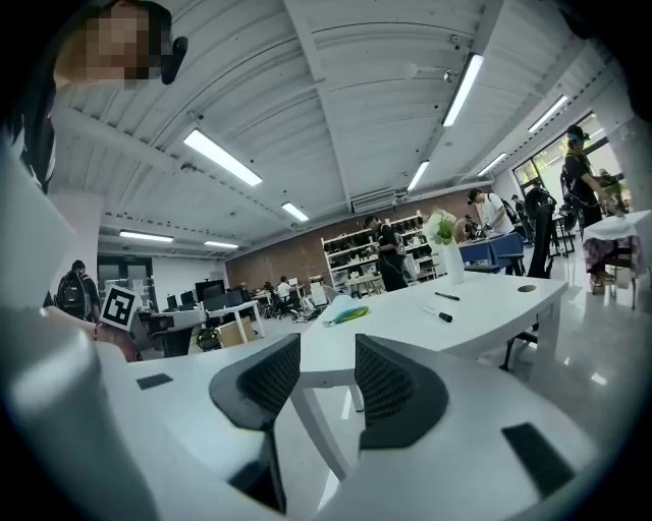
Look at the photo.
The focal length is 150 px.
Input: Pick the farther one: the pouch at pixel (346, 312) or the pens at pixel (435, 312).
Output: pouch
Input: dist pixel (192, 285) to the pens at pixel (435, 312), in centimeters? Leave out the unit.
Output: 624.8
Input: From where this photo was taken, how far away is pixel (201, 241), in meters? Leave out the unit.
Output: 3.673
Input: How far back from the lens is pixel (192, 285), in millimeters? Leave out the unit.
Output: 4211
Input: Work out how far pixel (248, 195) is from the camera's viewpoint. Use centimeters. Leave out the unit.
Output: 285.8
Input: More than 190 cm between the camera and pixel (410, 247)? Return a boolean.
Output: true
